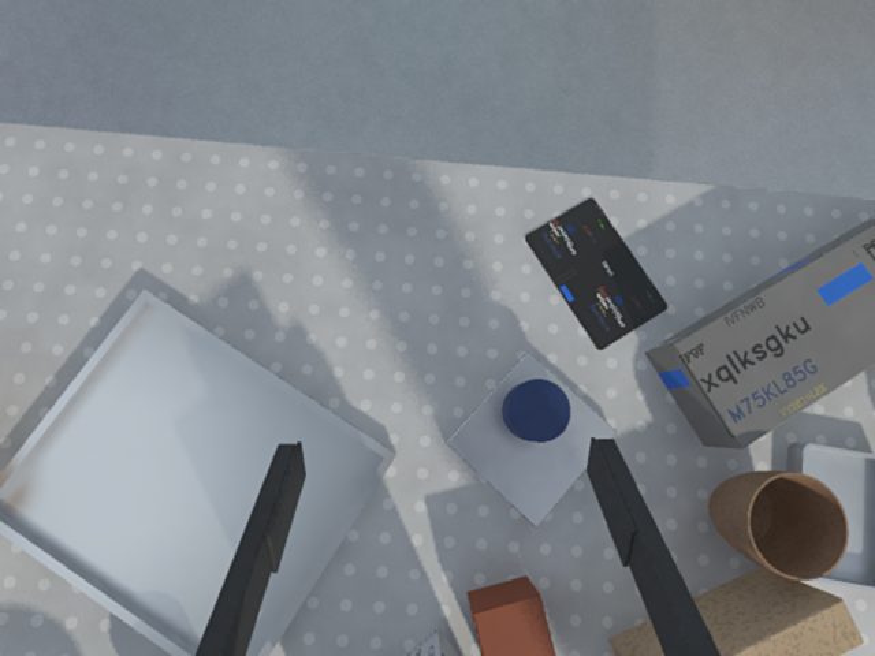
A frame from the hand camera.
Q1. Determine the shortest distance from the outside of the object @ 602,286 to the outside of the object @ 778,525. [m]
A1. 0.098 meters.

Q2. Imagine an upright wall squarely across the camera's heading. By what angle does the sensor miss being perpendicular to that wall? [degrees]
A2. 11 degrees.

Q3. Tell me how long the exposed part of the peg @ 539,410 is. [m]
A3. 0.021 meters.

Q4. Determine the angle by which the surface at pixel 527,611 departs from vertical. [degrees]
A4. 90 degrees.

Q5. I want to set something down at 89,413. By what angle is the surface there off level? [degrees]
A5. 0 degrees.

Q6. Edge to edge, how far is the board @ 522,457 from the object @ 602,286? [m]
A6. 0.032 meters.

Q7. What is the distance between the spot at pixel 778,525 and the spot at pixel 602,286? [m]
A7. 0.167 meters.

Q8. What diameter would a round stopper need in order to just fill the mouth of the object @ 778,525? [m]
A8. 0.048 meters.

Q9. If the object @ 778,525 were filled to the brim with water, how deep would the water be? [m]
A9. 0.046 meters.

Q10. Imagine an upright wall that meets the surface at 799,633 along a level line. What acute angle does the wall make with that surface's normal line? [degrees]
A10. 0 degrees.

